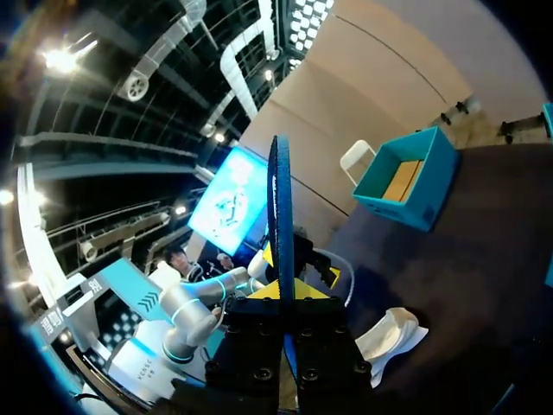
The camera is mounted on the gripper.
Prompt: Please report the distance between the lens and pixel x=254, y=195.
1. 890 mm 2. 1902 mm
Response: 2. 1902 mm

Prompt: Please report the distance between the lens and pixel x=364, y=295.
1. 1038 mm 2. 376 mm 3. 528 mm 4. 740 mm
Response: 3. 528 mm

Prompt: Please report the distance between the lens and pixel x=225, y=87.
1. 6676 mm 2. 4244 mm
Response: 2. 4244 mm

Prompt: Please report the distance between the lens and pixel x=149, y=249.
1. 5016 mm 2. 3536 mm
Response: 1. 5016 mm

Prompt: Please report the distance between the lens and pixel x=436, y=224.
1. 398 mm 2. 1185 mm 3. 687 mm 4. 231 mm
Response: 1. 398 mm

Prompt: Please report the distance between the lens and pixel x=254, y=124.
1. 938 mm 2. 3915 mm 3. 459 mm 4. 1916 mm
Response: 4. 1916 mm

